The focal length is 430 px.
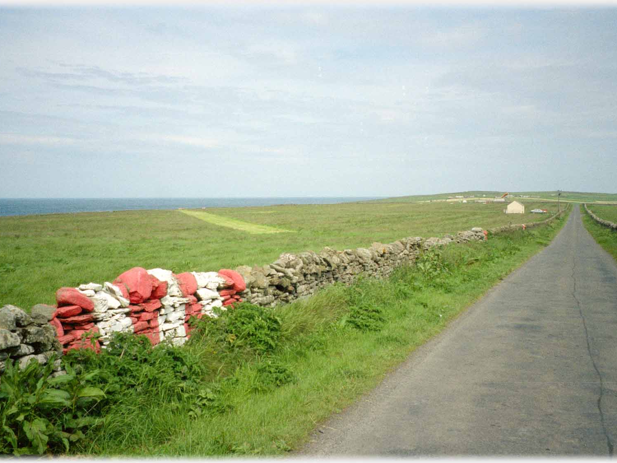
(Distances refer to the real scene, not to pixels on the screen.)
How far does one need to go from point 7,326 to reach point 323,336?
17.0 ft

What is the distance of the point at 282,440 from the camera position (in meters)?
4.52

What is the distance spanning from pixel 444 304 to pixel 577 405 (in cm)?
569

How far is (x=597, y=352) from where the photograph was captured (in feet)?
24.2

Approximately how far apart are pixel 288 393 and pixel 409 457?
1.92m

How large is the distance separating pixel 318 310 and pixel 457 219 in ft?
182

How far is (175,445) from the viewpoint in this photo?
4398mm

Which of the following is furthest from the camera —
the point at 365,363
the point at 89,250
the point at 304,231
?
the point at 304,231

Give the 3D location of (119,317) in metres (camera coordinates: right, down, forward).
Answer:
(-2.51, 1.14, 5.67)

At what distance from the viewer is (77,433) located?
4.25 meters

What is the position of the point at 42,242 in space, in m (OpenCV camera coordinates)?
(-17.40, 0.70, 27.92)

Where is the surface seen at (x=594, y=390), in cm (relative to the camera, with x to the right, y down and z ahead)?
(381, 211, 577)

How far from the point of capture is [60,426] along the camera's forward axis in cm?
429

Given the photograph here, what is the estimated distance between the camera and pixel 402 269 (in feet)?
48.1

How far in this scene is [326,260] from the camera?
10967 mm

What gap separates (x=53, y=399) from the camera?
162 inches

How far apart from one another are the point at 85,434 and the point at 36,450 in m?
0.49

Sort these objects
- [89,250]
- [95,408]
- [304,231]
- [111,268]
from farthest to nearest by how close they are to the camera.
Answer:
[304,231], [89,250], [111,268], [95,408]

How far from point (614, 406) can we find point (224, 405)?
474cm

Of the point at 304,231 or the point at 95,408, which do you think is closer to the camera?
the point at 95,408

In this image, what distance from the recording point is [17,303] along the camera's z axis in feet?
36.4

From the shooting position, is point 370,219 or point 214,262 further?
point 370,219

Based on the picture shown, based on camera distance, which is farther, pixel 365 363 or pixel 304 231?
pixel 304 231
